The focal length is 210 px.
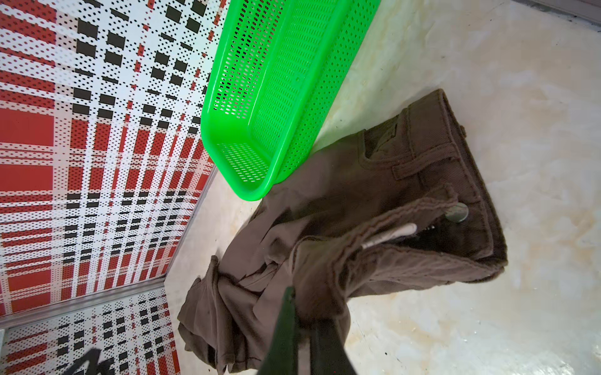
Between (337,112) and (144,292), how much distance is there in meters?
1.02

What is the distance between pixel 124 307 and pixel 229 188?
0.71 meters

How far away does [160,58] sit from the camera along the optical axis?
0.41 meters

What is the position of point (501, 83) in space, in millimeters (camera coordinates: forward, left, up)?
(210, -199, 94)

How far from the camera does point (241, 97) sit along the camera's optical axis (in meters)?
0.45

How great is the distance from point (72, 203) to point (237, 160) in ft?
1.46

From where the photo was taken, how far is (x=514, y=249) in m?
0.20

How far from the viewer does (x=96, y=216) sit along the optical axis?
0.56 meters

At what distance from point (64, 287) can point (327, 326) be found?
0.97 meters

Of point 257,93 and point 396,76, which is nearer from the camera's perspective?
point 396,76

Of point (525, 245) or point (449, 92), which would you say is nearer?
point (525, 245)

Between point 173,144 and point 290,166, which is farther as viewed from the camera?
point 173,144

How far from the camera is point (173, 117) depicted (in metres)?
0.50

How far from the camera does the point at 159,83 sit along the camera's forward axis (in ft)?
1.44

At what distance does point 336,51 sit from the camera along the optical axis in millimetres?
268

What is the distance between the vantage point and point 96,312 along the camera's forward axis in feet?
2.48

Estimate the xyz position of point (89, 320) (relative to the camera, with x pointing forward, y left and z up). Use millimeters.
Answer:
(732, 739, -441)
